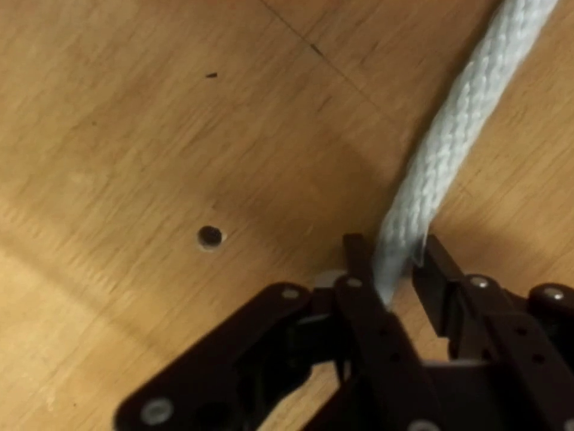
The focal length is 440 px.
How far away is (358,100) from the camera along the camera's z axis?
0.532 feet

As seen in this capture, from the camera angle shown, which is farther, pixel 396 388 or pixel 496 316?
pixel 496 316

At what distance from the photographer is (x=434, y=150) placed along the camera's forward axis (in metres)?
0.155

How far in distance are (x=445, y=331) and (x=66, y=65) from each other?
15.9 cm

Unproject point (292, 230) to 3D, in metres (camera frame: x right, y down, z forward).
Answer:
(0.002, 0.006, 0.173)

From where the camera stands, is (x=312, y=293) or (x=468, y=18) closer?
(x=312, y=293)

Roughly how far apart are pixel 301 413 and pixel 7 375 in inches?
4.79

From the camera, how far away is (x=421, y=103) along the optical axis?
0.531 feet

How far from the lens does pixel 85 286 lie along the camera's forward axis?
0.586 feet

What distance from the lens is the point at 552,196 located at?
16.8cm

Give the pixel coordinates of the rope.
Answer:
[461,120]

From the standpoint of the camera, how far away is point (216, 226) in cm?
17.3

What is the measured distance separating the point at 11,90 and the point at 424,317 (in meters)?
0.180

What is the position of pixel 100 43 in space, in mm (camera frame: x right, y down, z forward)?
(-66, -61, 161)

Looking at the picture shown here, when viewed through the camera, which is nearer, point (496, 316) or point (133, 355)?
point (496, 316)

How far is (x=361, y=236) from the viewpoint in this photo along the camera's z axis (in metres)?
0.161

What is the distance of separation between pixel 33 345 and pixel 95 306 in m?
0.031

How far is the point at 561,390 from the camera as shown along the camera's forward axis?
74 millimetres
